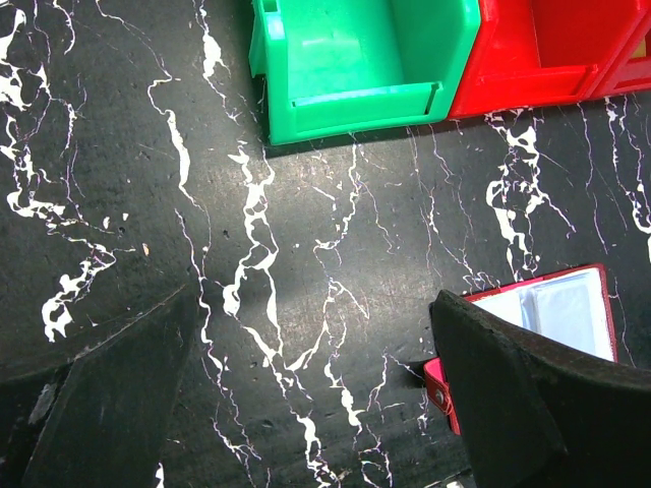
**Question:** What's the depth to the spot at x=487, y=62? Tell me briefly.
**Answer:** Somewhere near 12.1 inches.

**Question:** Between the spot at x=24, y=319 and the spot at x=401, y=388, what's the distance? Tell me briefly.
**Answer:** roughly 10.0 inches

**Question:** How far from the camera would you say the spot at x=24, y=319 is? Answer in a sentence.
**Answer:** I'd say 9.4 inches.

**Question:** I'd like the distance from the camera to the spot at x=230, y=224. Tell me briefly.
**Answer:** 10.5 inches.

**Question:** The spot at x=394, y=48 is how far from the camera? Answer in a sentence.
**Answer:** It's roughly 11.2 inches from the lens.

**Question:** From where this photo was taken, how far away is the spot at x=209, y=170? Tell me briefly.
**Answer:** Roughly 10.3 inches from the viewpoint.

**Question:** How far is the spot at x=401, y=388 from me, looking through this camera? Tell me briefly.
**Answer:** 11.7 inches, roughly.

**Question:** how far away is the spot at x=548, y=181 from the camera in this shot
Tell me briefly.
**Answer:** Looks like 12.7 inches.

